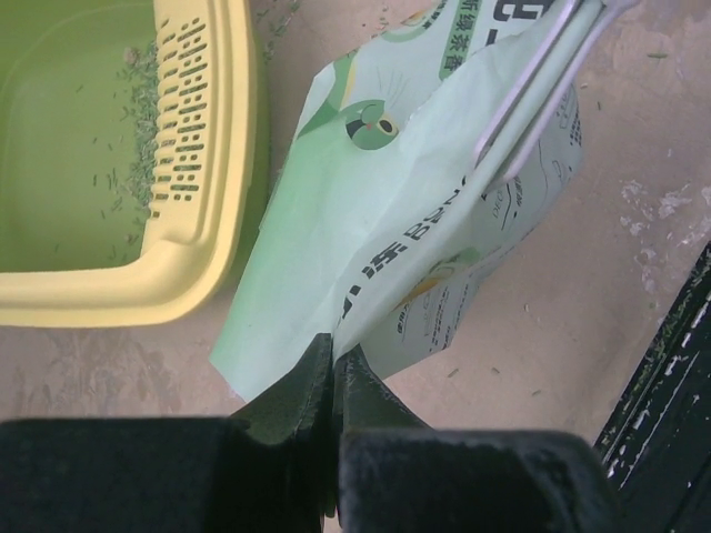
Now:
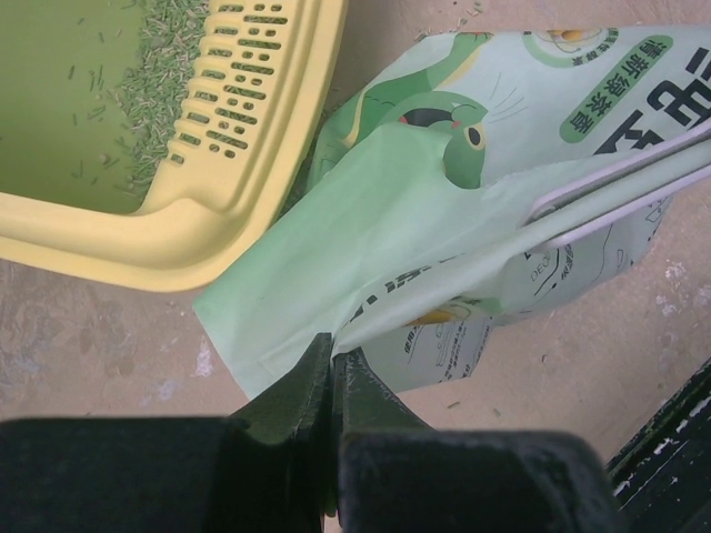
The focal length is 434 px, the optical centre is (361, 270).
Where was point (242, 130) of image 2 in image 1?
[193, 176]
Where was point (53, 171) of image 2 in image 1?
[95, 259]
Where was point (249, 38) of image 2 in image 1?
[185, 107]
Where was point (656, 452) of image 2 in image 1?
[667, 373]
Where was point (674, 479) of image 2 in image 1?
[696, 397]
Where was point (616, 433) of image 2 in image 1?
[620, 364]
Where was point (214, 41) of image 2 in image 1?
[165, 118]
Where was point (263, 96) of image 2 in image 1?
[202, 145]
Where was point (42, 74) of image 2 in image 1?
[76, 188]
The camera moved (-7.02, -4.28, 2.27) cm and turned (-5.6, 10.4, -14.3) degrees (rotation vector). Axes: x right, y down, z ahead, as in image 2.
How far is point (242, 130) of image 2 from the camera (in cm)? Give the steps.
In image 1: (193, 176)
Lens distortion: small
Corrected for the turn = (193, 176) rotated by (5.6, -10.4, 14.3) degrees = (127, 66)
Shift in x = 127 - 242 = -115 px
Pixels from centre = 127 - 361 = -234 px
Depth = (focal length * move right - pixels from centre * move ahead) / shift = (434 * (-7.02) - (-234) * 2.27) / (-115) = (-3046.68 - (-531.18)) / (-115) = -2515.5 / (-115) = 21.9 cm
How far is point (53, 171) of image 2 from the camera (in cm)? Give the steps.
In image 1: (95, 259)
Lens distortion: small
Corrected for the turn = (95, 259) rotated by (5.6, -10.4, 14.3) degrees = (-14, 125)
Shift in x = -14 - 53 = -67 px
Pixels from centre = -14 - 361 = -375 px
Depth = (focal length * move right - pixels from centre * move ahead) / shift = (434 * (-7.02) - (-375) * 2.27) / (-67) = (-3046.68 - (-851.25)) / (-67) = -2195.43 / (-67) = 32.8 cm
